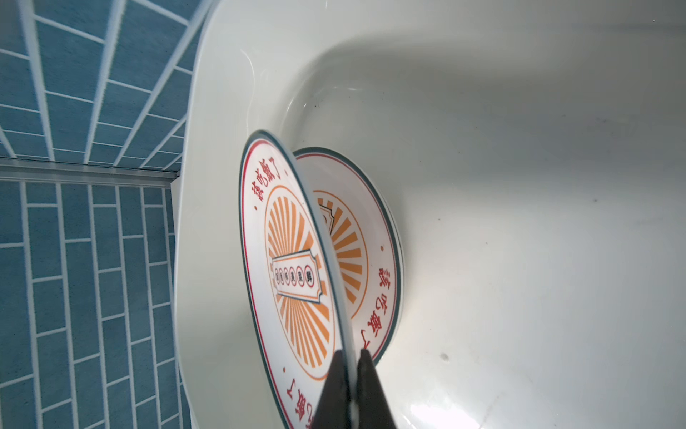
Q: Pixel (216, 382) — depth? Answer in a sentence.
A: I'd estimate 24.0 cm.
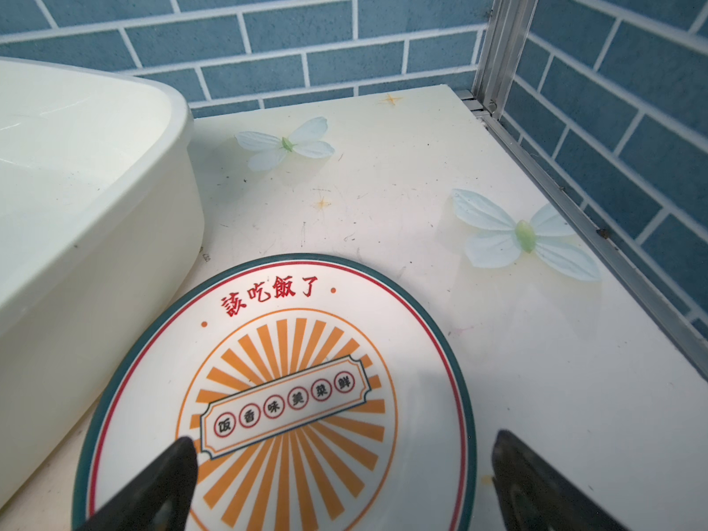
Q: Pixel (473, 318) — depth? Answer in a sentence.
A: I'd estimate 19.0 cm.
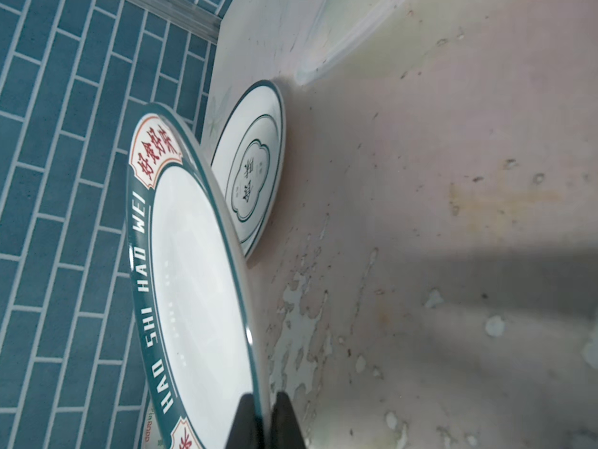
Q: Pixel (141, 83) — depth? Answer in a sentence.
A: I'd estimate 54.2 cm.
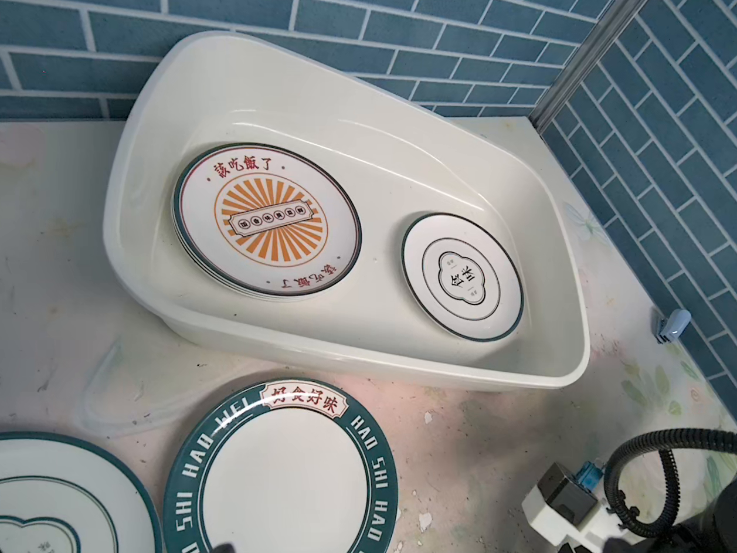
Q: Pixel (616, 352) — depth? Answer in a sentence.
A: I'd estimate 56.0 cm.
